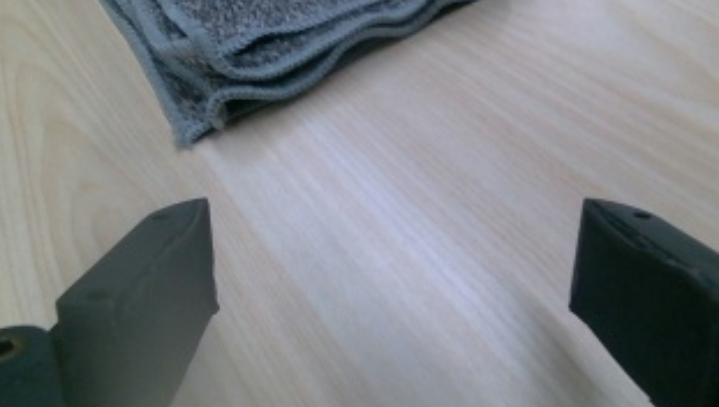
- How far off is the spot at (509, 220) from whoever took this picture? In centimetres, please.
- The depth is 13.6 centimetres.
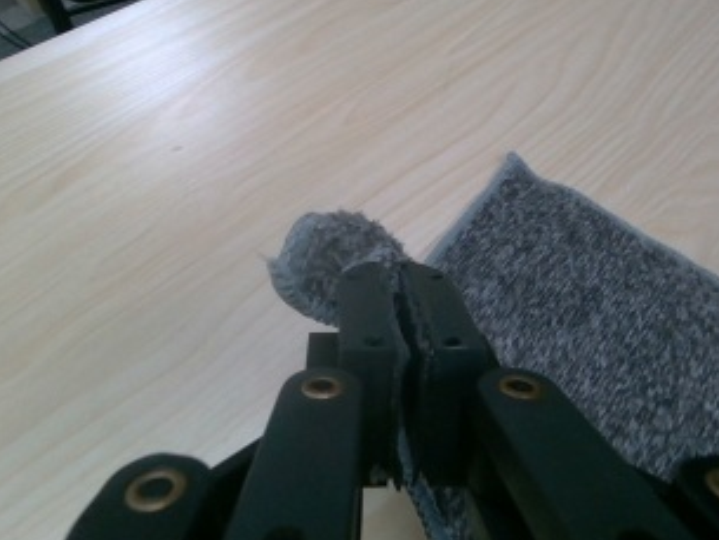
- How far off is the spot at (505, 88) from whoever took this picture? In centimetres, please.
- The depth is 33.6 centimetres.
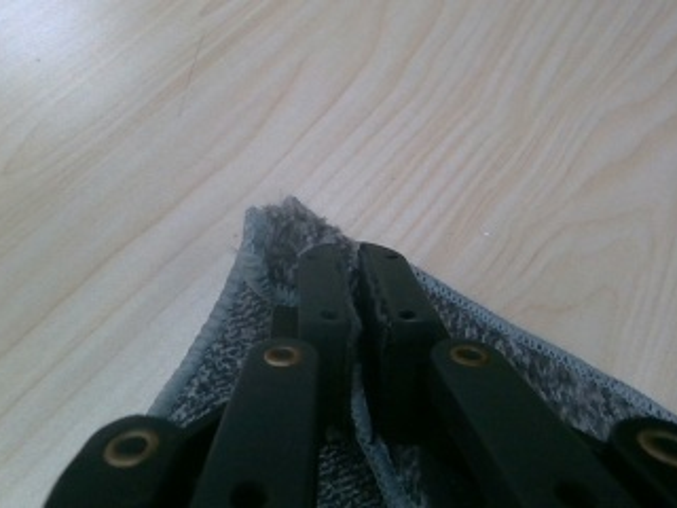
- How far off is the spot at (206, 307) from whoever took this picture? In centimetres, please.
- The depth is 14.0 centimetres.
